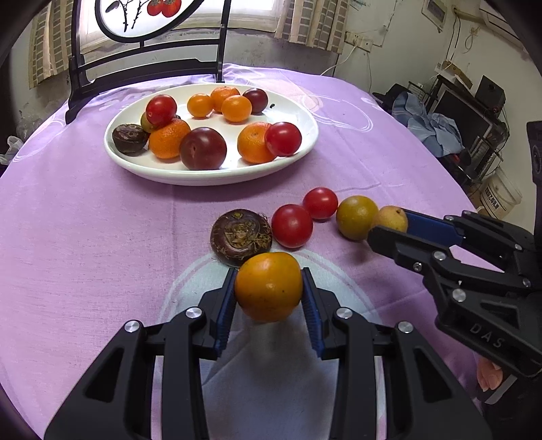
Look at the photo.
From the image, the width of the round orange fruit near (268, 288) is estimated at 0.03 metres.
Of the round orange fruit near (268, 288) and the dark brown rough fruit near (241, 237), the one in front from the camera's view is the round orange fruit.
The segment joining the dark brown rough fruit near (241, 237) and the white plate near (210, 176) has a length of 0.05 metres.
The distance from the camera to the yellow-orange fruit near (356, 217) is 0.15 metres.
